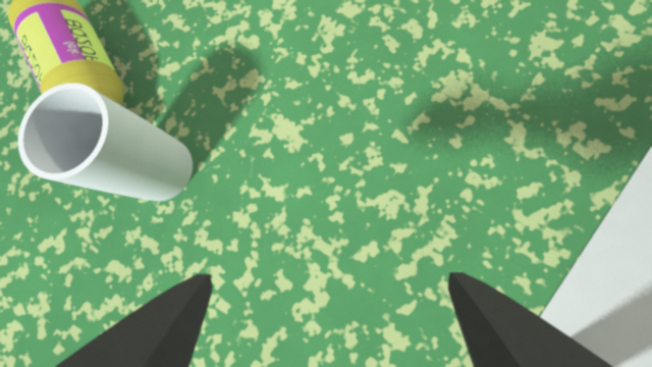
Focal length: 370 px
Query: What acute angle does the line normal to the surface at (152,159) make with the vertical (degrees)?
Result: 89 degrees.
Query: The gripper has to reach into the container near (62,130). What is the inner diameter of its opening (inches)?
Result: 1.9 in.
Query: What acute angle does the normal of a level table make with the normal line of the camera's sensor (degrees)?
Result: 14 degrees.
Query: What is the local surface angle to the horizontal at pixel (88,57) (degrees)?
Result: 55 degrees.
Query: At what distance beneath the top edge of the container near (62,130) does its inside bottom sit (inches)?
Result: 3.6 in.
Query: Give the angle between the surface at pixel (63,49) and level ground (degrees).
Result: 27 degrees.
